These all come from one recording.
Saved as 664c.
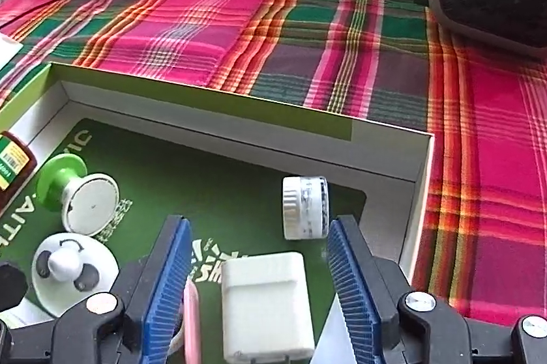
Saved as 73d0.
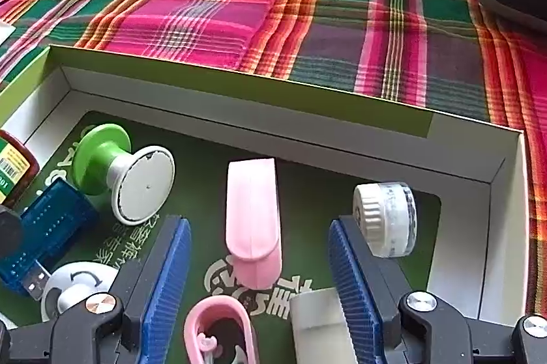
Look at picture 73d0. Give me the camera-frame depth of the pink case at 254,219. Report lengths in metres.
0.132

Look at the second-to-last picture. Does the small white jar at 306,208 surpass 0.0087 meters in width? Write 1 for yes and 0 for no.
1

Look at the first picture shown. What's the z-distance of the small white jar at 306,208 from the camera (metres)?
0.158

